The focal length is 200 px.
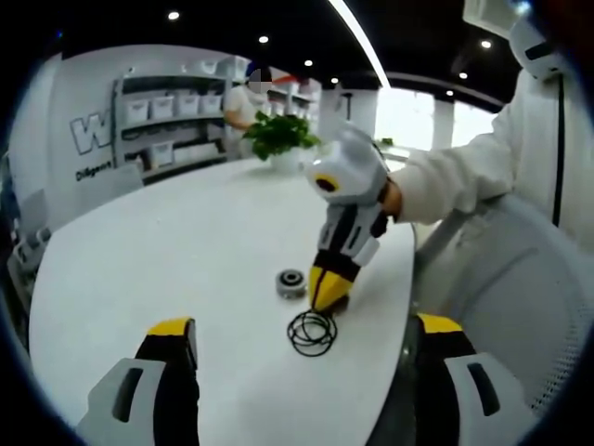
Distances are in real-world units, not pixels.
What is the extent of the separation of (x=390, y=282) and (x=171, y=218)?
20.96 inches

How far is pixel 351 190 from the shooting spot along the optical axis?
0.646ft

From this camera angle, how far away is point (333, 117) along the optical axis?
458.8cm

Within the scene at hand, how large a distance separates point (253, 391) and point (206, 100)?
2551mm

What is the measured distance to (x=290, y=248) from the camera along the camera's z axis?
0.350 metres

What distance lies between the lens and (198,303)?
8.78 inches

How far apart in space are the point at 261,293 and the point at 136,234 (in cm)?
38.3

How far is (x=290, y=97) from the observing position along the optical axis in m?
3.076

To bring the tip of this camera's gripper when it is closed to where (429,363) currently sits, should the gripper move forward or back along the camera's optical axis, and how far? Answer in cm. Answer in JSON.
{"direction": "back", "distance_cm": 5.7}

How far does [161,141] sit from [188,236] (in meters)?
2.486

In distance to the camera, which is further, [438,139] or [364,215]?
[438,139]

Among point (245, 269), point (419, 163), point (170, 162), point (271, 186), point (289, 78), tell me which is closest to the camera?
point (419, 163)

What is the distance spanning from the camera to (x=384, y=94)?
3988mm

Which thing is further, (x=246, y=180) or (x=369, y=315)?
(x=246, y=180)

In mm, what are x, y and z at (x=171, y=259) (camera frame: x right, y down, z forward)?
(-237, 57, 299)

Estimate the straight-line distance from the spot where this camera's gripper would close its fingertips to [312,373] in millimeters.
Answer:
91

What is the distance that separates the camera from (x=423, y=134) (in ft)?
12.782

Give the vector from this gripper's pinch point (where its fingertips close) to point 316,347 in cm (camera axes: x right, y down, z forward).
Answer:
(1.2, 6.8, 6.6)

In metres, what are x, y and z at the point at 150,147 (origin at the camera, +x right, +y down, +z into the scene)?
(-1.696, -0.911, 1.599)

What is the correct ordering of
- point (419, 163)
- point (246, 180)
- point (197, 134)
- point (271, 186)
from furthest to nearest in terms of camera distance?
point (197, 134)
point (246, 180)
point (271, 186)
point (419, 163)

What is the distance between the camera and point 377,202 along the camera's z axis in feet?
0.668

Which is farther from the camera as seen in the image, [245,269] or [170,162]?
[170,162]

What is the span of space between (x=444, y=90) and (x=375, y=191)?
5757 millimetres

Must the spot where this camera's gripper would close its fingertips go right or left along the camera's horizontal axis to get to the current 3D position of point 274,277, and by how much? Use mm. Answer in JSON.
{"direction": "left", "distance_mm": 44}

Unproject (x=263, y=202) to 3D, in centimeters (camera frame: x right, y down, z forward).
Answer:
(-11.1, -7.6, 55.9)

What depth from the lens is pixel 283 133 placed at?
2.613ft

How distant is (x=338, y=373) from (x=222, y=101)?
283.9 centimetres
